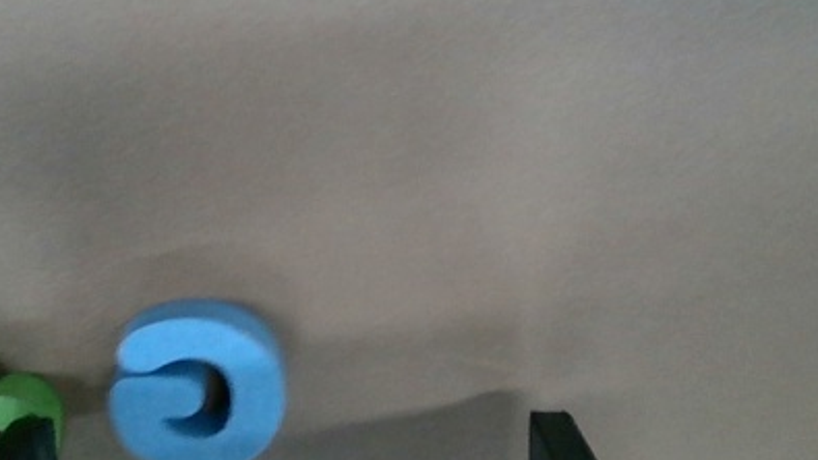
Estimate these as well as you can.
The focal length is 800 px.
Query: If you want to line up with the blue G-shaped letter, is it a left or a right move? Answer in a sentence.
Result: The side of the gripper that the blue G-shaped letter is on is the left.
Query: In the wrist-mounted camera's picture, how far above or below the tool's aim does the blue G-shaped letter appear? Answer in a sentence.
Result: To line the gripper up with the blue G-shaped letter in its own frame, it must move 1.3 cm up.
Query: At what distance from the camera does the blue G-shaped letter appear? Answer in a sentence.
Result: From the look of it, the blue G-shaped letter is 14.5 cm from the camera.
